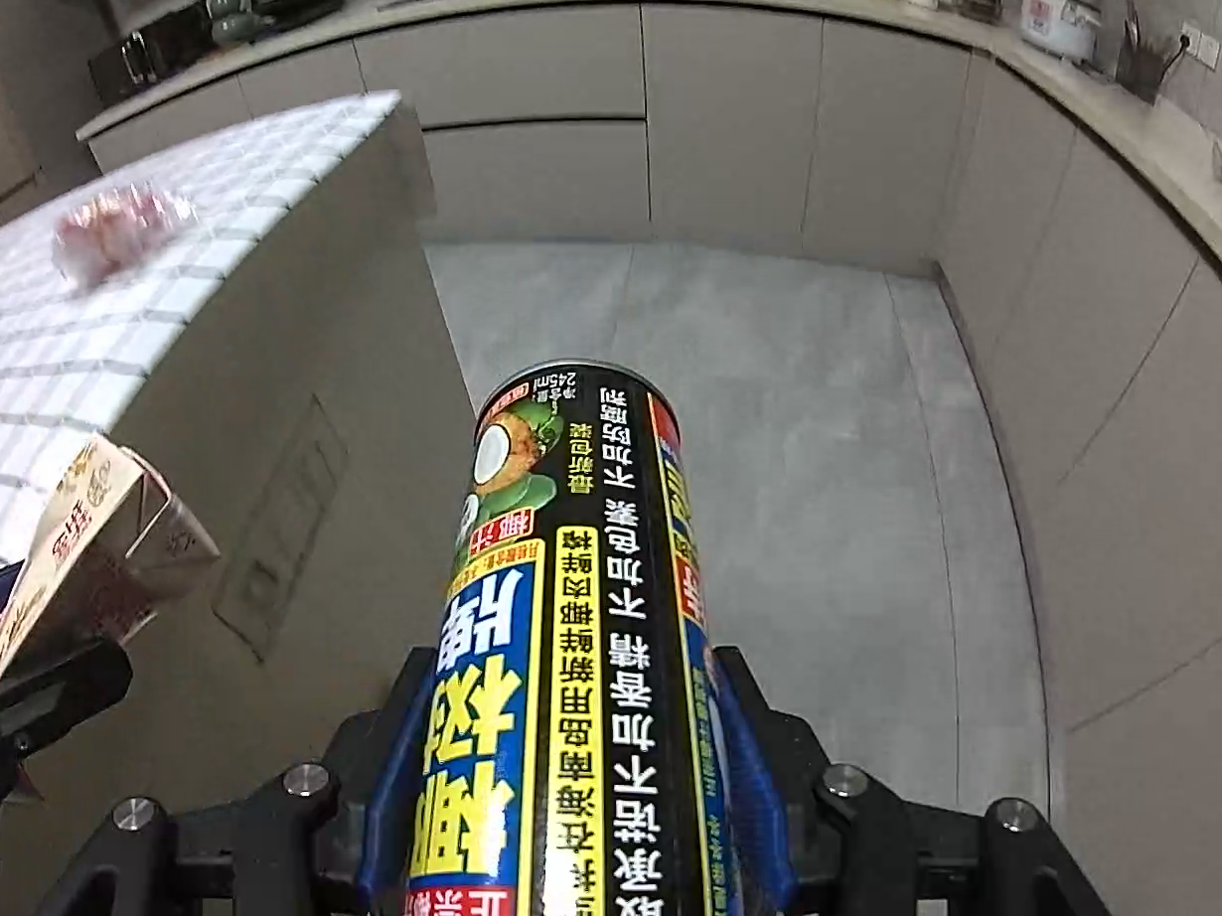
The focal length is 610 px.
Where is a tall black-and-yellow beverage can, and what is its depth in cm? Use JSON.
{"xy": [572, 884], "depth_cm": 6.7}
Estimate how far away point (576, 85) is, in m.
1.286
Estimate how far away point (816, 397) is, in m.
1.309
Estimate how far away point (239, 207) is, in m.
0.334
